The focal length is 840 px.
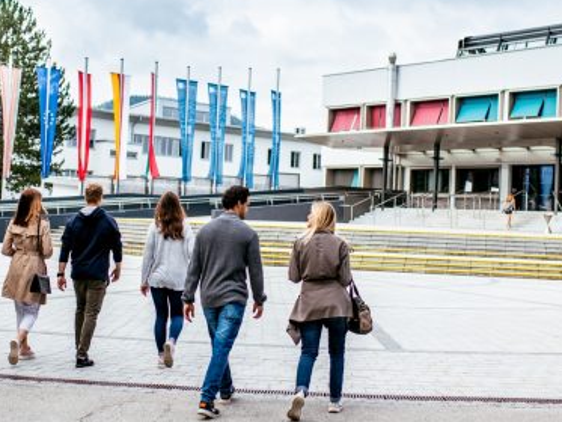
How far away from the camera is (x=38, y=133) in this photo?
4666cm

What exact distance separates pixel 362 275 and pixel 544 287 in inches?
171

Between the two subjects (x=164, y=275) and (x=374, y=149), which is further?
(x=374, y=149)

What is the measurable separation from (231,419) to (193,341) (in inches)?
142

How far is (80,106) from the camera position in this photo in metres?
36.5

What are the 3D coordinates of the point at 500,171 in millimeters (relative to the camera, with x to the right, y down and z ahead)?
(12021, -2190, 46022)

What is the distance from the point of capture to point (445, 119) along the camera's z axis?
46.3 m

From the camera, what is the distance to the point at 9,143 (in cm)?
3370

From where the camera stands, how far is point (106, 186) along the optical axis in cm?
5112

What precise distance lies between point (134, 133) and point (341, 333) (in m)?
55.8

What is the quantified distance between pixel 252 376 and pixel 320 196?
109ft

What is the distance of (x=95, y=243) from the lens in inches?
313

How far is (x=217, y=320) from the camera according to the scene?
6.56 m

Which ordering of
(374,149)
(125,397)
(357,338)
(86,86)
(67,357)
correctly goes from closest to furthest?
(125,397) → (67,357) → (357,338) → (86,86) → (374,149)

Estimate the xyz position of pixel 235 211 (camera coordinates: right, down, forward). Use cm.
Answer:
(-36, 1, 668)

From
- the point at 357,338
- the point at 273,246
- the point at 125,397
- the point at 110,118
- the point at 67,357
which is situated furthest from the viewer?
the point at 110,118

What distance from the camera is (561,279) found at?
21.8m

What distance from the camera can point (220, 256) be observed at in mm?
6570

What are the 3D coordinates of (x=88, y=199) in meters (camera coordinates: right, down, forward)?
(-1.81, -0.11, 7.84)

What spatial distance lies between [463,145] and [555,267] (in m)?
21.4

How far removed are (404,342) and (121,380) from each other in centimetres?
402

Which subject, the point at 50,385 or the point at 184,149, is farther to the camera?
the point at 184,149

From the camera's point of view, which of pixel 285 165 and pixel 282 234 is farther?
pixel 285 165
